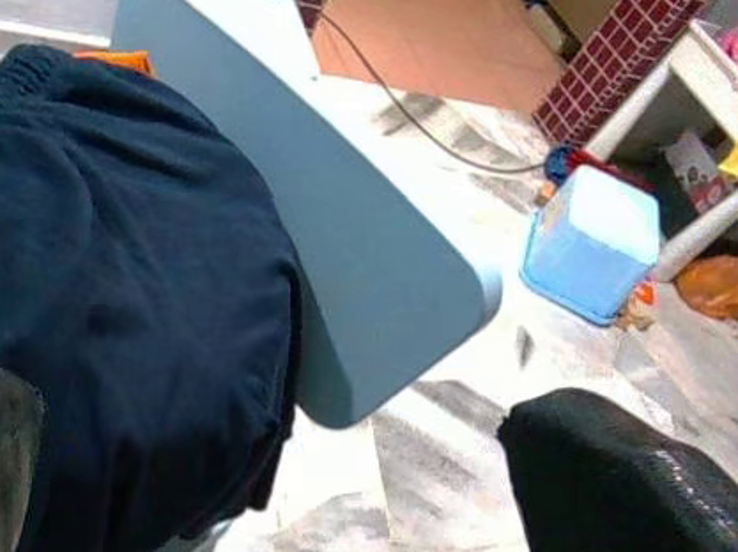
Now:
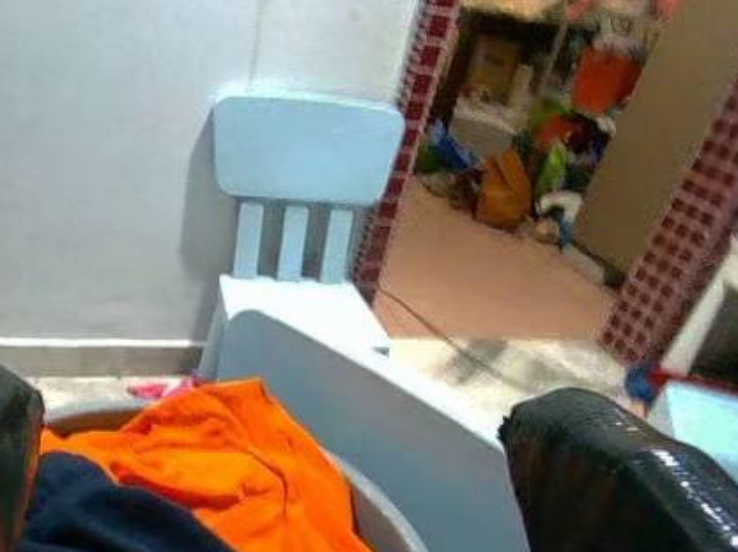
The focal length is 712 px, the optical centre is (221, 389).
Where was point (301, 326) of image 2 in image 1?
[197, 1]
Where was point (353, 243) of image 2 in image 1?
out of view
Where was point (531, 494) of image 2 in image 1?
on the gripper
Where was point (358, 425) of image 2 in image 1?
[237, 118]
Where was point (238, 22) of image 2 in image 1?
out of view
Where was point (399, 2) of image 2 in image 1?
out of view
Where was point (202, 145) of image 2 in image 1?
out of view
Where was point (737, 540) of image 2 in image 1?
on the gripper
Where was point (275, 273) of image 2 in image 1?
out of view
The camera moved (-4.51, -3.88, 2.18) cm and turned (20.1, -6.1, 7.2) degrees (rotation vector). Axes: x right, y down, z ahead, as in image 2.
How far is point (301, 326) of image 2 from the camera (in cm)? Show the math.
Match in image 1: (197, 1)
Lens distortion: small
Corrected for the turn = (197, 1) rotated by (-20.1, 6.1, -7.2) degrees = (244, 283)
Shift in x = 244 - 301 = -57 px
Pixels from centre = 244 - 221 = 23 px
Depth = (focal length · move right - pixels from centre · move ahead) / shift = (712 · (-4.51) - 23 · 2.18) / (-57) = (-3211.12 - 50.14) / (-57) = -3261.26 / (-57) = 57.2 cm
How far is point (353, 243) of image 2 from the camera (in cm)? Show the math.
Match in image 1: out of view, so can't triangulate
Depth ≈ 150.5 cm
